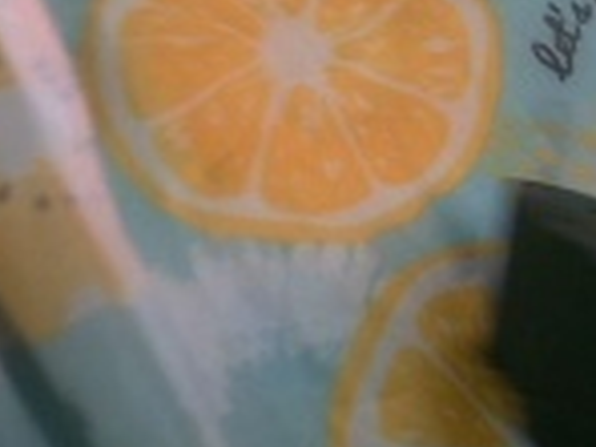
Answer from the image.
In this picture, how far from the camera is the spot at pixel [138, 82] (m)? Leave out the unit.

0.112

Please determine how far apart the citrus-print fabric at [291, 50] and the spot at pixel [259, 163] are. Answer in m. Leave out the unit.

0.016

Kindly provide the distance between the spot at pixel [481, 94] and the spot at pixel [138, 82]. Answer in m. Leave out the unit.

0.044

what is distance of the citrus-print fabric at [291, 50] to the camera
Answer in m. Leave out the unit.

0.117

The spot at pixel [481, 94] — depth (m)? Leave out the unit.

0.119

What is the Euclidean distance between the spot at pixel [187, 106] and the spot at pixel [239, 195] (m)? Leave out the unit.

0.014

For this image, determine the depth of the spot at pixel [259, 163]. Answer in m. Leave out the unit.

0.112

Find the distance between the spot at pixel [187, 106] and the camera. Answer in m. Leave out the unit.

0.112

